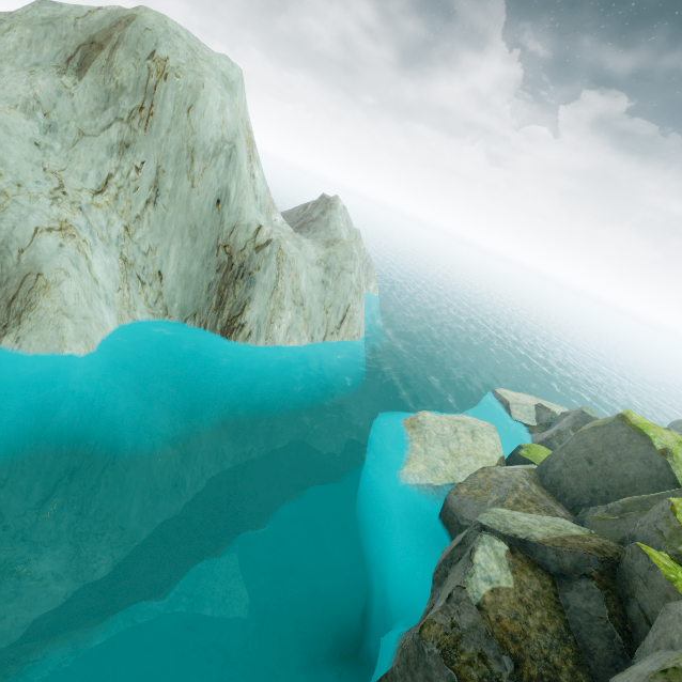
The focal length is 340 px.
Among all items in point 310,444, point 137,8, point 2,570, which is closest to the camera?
point 2,570

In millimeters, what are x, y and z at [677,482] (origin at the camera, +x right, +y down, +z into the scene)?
(11648, 4908, 11868)

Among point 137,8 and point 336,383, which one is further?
point 336,383

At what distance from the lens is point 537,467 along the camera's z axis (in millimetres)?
15983

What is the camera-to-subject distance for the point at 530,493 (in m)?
13.4

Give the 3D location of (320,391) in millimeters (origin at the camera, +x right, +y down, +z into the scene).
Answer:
(-1560, 3758, 25343)

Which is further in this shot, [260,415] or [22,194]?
[260,415]

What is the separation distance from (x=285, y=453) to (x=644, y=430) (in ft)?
61.3

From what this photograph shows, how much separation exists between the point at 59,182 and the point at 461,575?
2119cm

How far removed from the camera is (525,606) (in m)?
7.63

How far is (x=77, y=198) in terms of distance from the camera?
15507mm

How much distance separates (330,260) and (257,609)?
19.8 metres

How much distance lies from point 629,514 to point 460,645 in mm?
7183

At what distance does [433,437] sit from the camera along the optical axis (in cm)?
1871

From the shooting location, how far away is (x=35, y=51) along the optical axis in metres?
15.5

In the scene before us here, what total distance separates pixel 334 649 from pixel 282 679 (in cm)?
220

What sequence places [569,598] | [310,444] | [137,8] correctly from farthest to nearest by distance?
1. [310,444]
2. [137,8]
3. [569,598]

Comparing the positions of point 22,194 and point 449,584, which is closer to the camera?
point 449,584

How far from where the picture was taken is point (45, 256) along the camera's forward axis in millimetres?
13968

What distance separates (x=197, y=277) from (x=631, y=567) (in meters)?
20.8

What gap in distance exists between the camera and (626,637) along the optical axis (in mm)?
6911

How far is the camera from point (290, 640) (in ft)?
39.3

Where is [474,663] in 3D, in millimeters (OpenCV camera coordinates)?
(2657, 6443, 6843)
